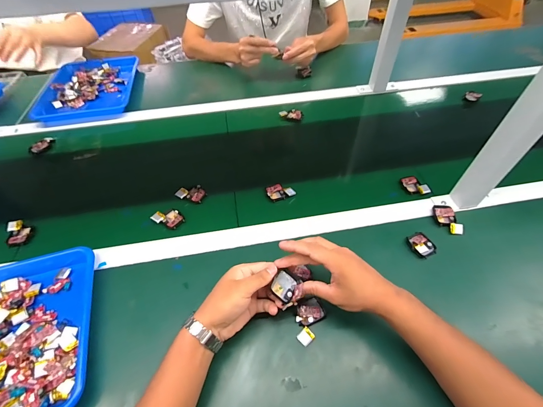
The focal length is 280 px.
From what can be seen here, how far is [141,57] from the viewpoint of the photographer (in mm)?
2005

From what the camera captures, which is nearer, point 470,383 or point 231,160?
point 470,383

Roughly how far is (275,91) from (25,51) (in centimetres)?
64.9

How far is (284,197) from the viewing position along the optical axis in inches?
22.45

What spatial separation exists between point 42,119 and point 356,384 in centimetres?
93.1

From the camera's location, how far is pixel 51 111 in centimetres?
76.4

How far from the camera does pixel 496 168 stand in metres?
0.450

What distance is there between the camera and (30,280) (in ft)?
1.522

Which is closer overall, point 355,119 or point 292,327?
point 292,327

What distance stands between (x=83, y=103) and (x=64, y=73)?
0.172m

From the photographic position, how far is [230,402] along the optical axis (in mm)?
363

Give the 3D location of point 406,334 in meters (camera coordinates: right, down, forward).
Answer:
(0.170, 0.164, 0.342)

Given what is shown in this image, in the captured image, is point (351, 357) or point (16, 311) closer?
point (351, 357)

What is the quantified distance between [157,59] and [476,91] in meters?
1.542

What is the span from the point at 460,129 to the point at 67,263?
105.8 centimetres

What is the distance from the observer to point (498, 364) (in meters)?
0.315

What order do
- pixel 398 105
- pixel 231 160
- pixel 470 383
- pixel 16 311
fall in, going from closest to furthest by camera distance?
1. pixel 470 383
2. pixel 16 311
3. pixel 398 105
4. pixel 231 160

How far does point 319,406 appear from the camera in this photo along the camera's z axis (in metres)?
0.357

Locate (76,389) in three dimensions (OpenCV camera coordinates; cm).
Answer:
(-25.2, 24.2, 36.2)

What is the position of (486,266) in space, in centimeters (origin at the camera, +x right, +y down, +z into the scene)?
(38.0, 11.1, 48.1)

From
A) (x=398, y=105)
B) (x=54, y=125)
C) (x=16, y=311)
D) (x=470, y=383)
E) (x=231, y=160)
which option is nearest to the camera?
(x=470, y=383)

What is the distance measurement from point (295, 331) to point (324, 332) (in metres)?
0.044

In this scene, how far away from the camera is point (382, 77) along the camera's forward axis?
0.755 metres
